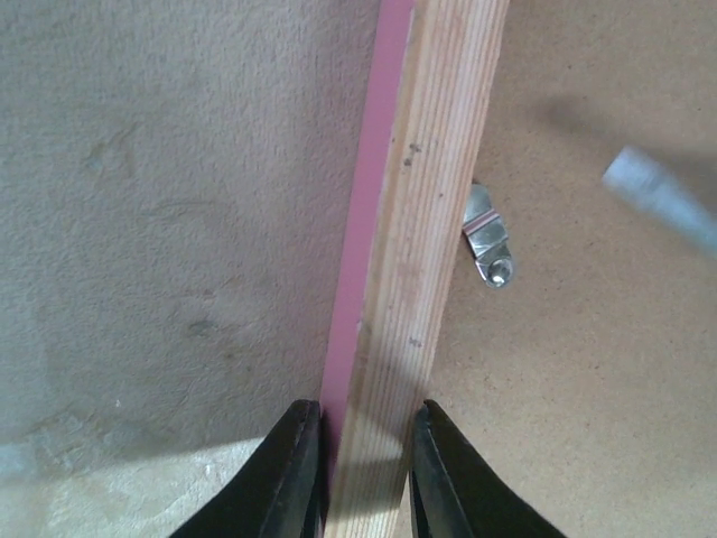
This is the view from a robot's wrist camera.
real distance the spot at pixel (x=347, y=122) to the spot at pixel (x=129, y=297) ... 5 cm.
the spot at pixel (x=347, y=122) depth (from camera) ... 8 cm.
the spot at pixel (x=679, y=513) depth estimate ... 14 cm.
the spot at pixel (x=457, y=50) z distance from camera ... 7 cm.
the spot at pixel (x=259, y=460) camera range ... 7 cm.
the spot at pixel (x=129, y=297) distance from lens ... 8 cm.
